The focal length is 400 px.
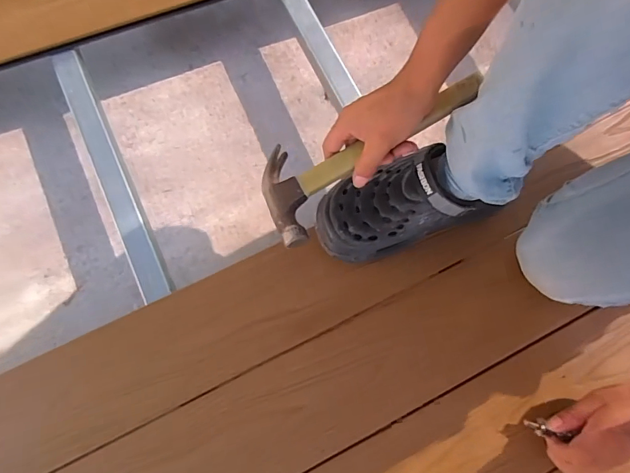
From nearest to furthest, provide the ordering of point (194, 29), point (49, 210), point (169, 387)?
point (169, 387)
point (49, 210)
point (194, 29)

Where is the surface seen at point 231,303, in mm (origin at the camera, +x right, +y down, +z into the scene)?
(-115, 93, 555)

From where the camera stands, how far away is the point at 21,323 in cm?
67.1

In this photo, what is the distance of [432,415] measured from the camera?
1.707 feet

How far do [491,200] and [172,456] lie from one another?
50.7cm

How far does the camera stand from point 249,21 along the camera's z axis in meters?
0.82

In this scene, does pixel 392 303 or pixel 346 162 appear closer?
pixel 346 162

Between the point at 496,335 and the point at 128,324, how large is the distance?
497 mm

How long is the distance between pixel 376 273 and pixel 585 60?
357 millimetres

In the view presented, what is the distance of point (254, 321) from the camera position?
0.55 m

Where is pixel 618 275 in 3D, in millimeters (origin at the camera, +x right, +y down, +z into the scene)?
(335, 43, 441)

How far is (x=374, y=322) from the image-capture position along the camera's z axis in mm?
555

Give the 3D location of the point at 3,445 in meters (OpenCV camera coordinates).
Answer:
(-0.382, 0.255, 0.490)

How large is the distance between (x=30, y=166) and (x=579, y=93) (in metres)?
0.84

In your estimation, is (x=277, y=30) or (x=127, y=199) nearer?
(x=127, y=199)

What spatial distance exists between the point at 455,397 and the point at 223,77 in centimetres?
69.1

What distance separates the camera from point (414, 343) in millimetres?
548

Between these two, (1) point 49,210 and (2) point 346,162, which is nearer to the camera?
(2) point 346,162

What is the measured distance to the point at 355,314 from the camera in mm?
556

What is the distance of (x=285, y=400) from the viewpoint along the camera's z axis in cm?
52.5

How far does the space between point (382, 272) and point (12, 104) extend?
2.462 ft

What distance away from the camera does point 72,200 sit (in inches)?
28.65

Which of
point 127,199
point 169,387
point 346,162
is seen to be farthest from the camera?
point 127,199
